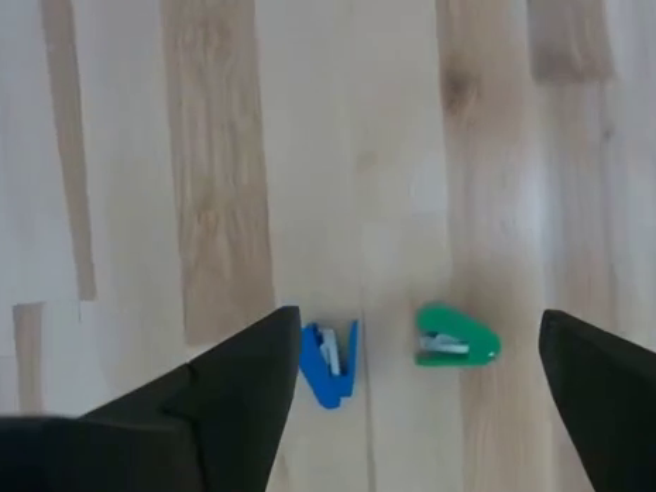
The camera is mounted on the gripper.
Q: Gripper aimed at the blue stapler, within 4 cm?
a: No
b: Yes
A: a
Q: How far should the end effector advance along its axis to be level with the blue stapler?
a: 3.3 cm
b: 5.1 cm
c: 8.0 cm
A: c
